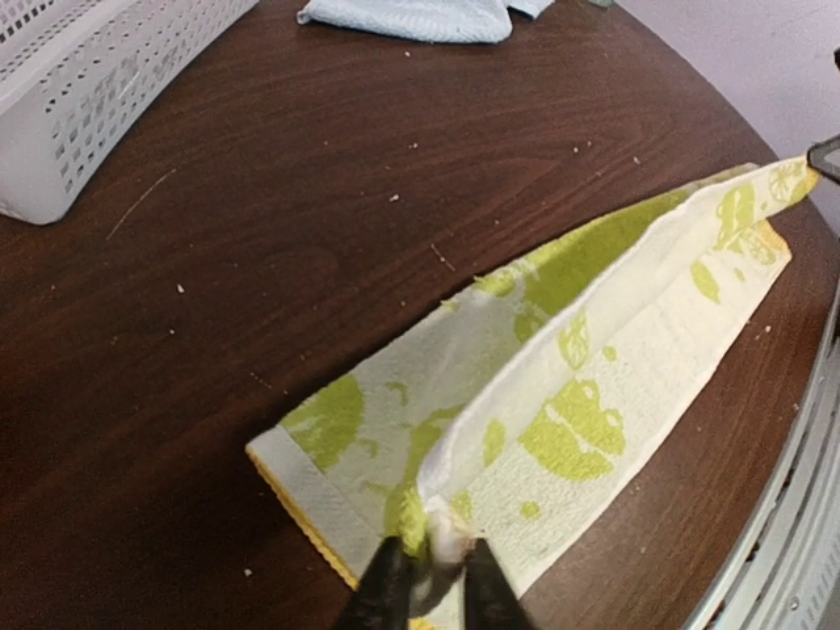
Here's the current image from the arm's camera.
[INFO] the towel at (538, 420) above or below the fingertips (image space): above
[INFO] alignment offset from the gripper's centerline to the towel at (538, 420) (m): right: 0.048, down: 0.034
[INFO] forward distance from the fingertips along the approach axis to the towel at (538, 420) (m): 0.101
